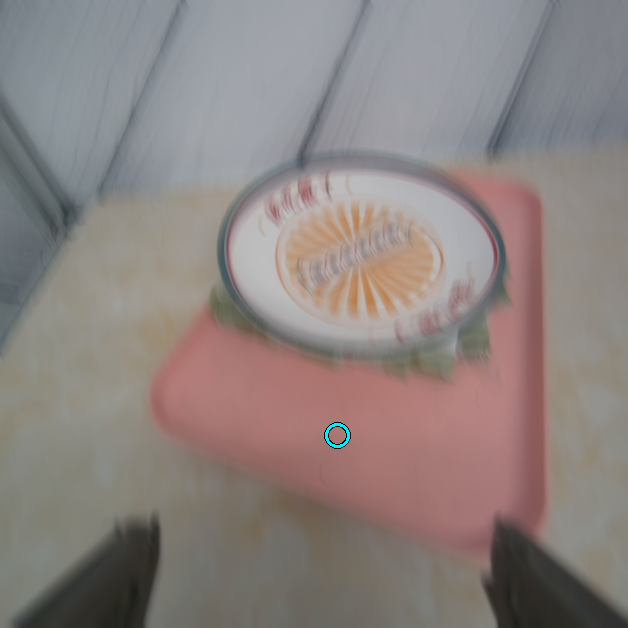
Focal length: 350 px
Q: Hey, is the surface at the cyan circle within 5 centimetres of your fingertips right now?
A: no
